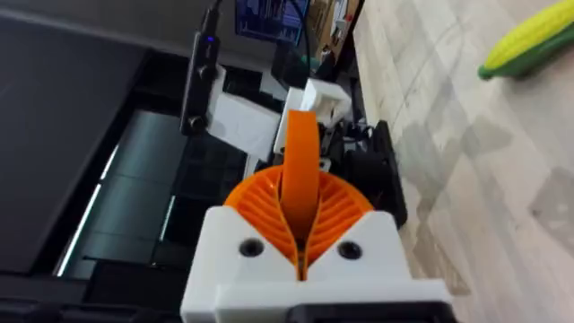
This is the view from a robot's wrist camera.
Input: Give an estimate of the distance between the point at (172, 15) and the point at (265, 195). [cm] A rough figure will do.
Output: 338cm.
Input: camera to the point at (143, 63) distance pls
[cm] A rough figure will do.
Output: 280cm.
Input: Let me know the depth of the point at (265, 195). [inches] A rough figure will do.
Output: 6in.
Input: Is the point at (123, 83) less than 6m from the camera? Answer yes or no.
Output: Yes.
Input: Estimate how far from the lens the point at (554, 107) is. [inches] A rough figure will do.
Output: 10in.
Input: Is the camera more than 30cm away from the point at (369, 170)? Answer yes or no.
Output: Yes.
